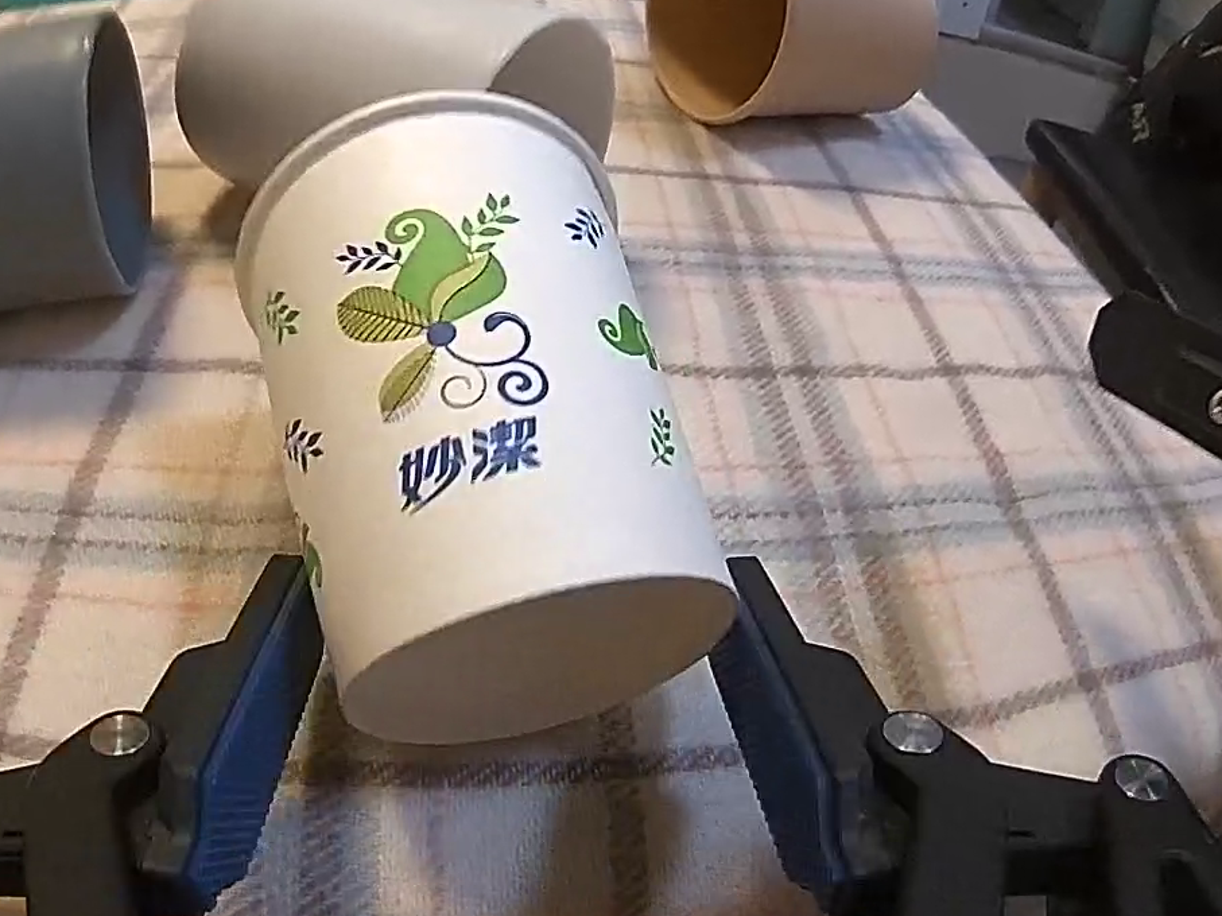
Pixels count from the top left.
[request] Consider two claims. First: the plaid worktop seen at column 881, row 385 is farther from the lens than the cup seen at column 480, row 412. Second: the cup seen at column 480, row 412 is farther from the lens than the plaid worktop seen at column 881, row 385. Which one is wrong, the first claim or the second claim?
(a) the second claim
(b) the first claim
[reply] a
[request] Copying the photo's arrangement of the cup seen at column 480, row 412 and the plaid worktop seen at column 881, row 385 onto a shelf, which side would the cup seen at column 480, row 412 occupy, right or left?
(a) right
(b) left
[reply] b
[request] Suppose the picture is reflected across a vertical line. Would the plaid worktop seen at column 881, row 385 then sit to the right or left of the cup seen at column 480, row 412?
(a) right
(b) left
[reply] b
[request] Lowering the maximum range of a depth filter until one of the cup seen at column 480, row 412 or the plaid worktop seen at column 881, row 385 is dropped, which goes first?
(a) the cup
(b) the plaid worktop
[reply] b
